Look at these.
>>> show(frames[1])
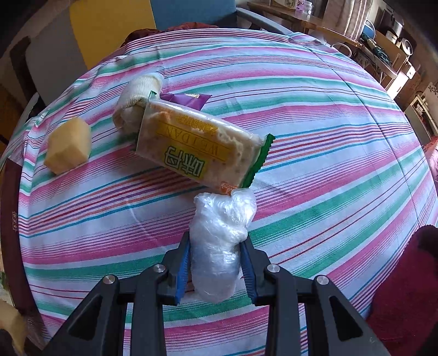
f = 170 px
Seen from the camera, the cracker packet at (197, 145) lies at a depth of 11.7cm.
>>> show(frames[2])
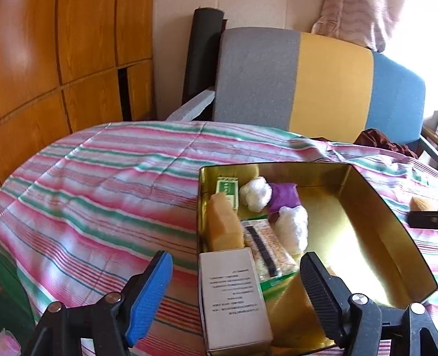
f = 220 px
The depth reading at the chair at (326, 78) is 85.6cm.
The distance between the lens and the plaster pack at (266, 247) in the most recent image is 23.4cm.
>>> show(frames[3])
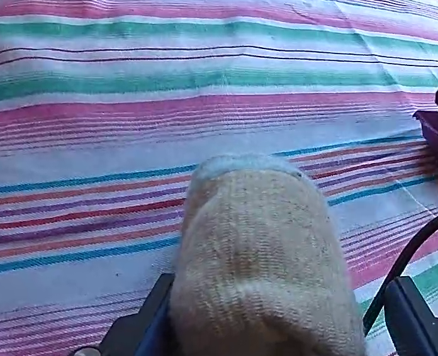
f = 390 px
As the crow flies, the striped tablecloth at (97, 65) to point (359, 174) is 14.4cm.
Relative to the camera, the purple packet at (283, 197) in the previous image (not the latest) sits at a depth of 31.5cm.
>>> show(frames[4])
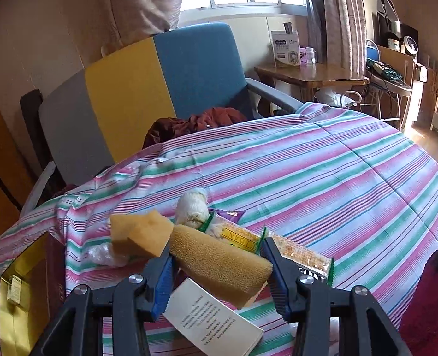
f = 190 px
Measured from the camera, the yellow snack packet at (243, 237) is 22.6cm away.
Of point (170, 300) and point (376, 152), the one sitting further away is point (376, 152).
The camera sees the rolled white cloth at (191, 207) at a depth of 26.4cm.
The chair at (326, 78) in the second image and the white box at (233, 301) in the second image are 102.4cm apart.
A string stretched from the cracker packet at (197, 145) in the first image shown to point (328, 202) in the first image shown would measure 12.8cm.
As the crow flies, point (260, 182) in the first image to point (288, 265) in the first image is 7.5cm.
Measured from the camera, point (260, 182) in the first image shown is 14.3cm away.
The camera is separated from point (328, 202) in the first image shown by 13.3cm.
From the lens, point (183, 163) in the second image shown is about 44.5cm away.
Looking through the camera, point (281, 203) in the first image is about 13.6cm away.
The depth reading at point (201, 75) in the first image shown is 19.8cm.
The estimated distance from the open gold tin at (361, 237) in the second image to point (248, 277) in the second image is 21.7cm.
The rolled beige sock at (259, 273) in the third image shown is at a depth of 9.5cm.
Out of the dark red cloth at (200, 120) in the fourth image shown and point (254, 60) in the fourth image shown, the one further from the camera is point (254, 60) in the fourth image shown.
